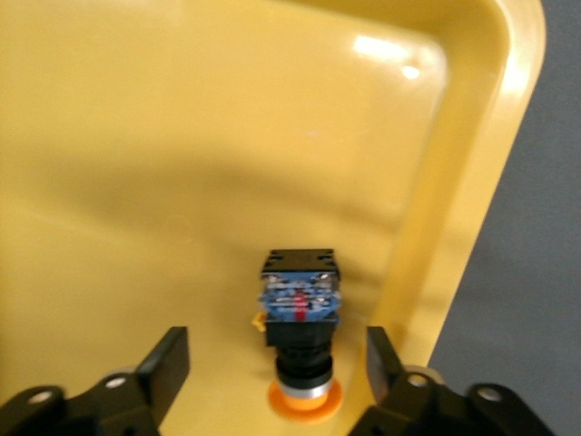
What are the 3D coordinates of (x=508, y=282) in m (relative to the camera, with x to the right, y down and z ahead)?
(0.109, 0.032, 0.177)

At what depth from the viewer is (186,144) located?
0.168 m

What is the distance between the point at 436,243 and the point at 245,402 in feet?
0.478

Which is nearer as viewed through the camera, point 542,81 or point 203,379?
point 542,81

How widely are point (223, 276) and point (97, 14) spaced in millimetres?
135

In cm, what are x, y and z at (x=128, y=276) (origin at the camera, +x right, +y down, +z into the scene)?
(-8.9, 3.1, 18.9)

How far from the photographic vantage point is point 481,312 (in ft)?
0.598

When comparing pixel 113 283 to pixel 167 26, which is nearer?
pixel 167 26

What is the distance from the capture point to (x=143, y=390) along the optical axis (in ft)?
0.374

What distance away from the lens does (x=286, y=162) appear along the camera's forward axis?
0.548 feet

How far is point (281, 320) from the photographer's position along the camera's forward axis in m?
0.155

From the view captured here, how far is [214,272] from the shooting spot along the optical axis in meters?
0.185

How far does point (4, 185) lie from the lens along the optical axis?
17.9cm

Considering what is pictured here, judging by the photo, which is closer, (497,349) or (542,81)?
(542,81)

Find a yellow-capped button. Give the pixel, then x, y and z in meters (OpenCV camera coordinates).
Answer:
[300, 309], at (0.003, 0.039, 0.153)

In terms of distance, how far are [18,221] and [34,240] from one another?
13mm

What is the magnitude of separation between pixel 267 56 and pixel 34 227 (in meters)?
0.150

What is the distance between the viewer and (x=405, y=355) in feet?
0.524
